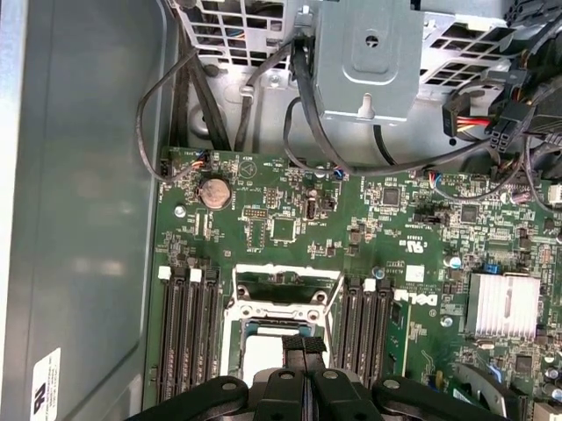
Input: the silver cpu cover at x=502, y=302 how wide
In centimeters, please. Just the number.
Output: 4.8
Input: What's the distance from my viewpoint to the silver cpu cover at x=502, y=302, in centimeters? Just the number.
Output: 23.7
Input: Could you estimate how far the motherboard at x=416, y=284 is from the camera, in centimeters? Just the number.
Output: 24.8
